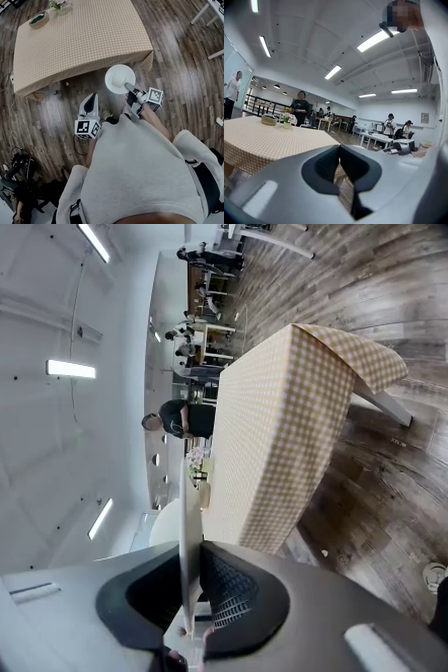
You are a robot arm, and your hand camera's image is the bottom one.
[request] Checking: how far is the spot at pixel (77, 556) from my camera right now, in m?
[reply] 2.103 m
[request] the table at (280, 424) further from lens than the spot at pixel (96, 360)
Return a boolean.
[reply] false
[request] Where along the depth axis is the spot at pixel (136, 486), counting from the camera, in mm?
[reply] 4146 mm
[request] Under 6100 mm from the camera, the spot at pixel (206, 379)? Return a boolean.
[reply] true
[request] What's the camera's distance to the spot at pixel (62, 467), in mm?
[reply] 2128 mm
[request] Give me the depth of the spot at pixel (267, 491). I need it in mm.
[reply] 381 mm
